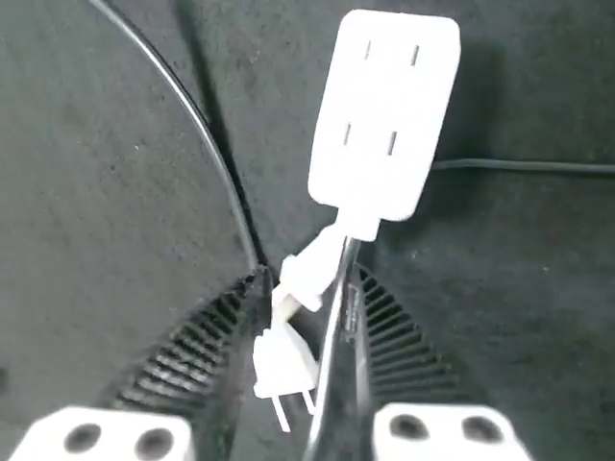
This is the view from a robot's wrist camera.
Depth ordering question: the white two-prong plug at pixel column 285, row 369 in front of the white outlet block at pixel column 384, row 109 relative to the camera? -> No
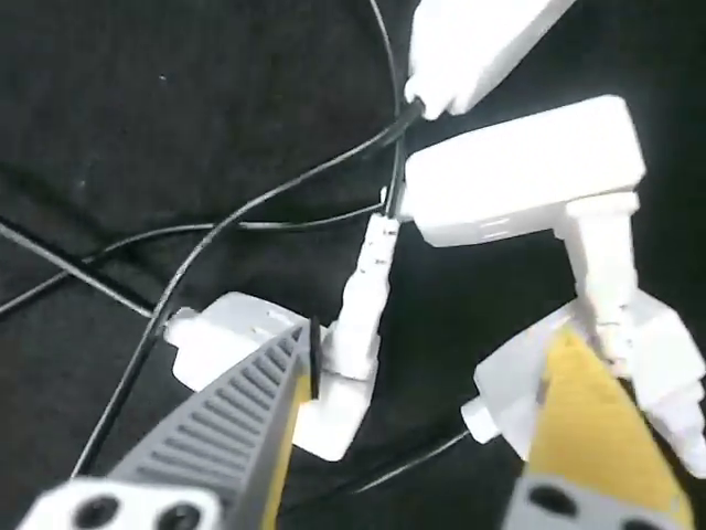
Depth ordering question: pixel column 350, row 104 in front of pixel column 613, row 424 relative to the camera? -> No
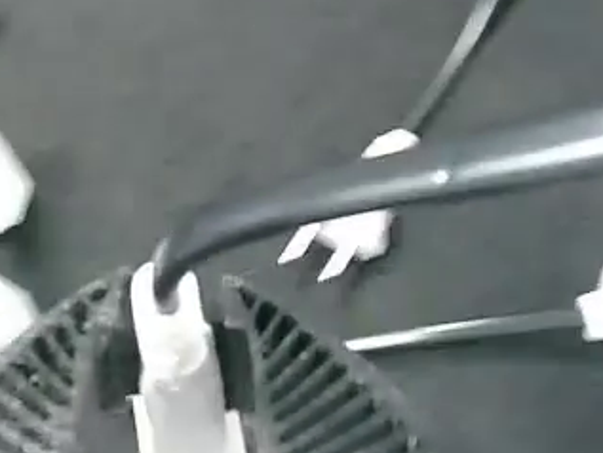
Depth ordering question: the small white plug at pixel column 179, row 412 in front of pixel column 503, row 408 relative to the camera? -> Yes
